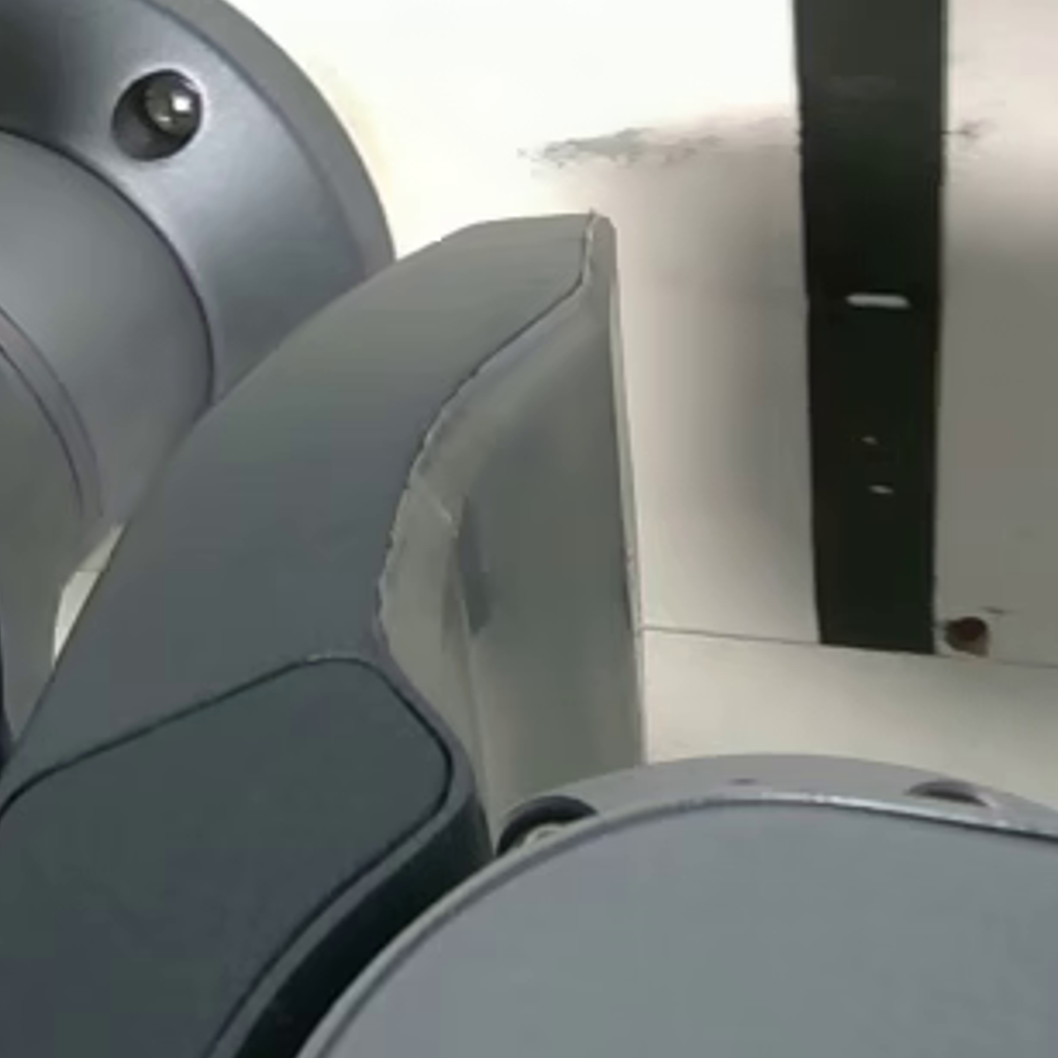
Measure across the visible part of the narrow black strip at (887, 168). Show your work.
Physical span ≈ 1.9 cm
Opposite edges: (804, 168), (942, 168)
Apparent span = 942 − 804 = 138 px
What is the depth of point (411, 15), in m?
0.190
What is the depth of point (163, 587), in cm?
8.0
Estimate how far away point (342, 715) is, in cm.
7.1
